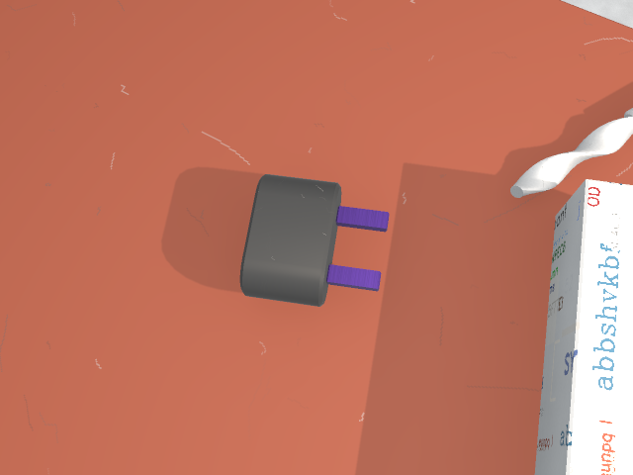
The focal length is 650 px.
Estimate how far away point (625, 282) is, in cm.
19.6
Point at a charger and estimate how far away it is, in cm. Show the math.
Pixel: (302, 241)
Edge pixels: (306, 303), (323, 181)
Span in pixels = √((323 - 306)² + (303 - 181)²) = 123 px
Physical span ≈ 4.3 cm
Depth = focal length × physical span / span in pixels = 650 × 4.3 / 123 = 22.7 cm
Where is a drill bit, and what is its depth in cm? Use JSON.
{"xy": [567, 161], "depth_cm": 23.8}
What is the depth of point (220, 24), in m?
0.28
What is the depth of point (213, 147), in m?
0.26
